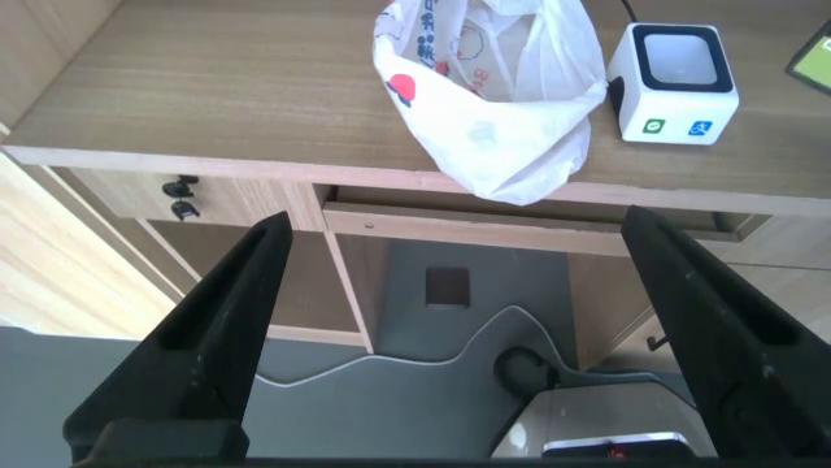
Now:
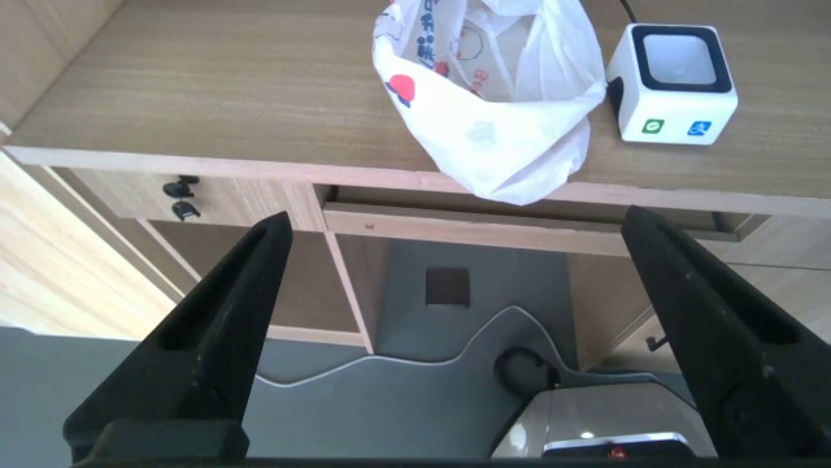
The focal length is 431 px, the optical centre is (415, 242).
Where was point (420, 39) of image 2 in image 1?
[420, 39]
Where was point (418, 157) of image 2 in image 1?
[418, 157]
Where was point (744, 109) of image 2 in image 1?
[745, 109]
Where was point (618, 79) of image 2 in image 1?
[619, 79]
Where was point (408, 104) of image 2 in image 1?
[408, 104]
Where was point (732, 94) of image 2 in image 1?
[733, 94]
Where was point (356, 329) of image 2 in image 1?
[356, 329]
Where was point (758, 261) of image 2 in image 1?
[759, 261]
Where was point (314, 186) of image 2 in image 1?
[314, 186]
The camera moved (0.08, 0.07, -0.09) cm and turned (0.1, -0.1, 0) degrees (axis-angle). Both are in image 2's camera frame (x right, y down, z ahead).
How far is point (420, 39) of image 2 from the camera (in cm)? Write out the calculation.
Match in image 1: (420, 39)
Lens distortion: small
Without the rotation = (420, 39) rotated by (-0.1, 0.1, 0) degrees = (421, 40)
Parallax in x = 421 − 420 = 1 px, too small to triangulate
Depth by eye ≈ 45.7 cm
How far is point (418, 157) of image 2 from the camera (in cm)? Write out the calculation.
Match in image 1: (418, 157)
Lens distortion: small
Without the rotation = (418, 157) rotated by (-0.1, 0.1, 0) degrees = (419, 158)
Parallax in x = 419 − 418 = 1 px, too small to triangulate
Depth by eye ≈ 43.3 cm
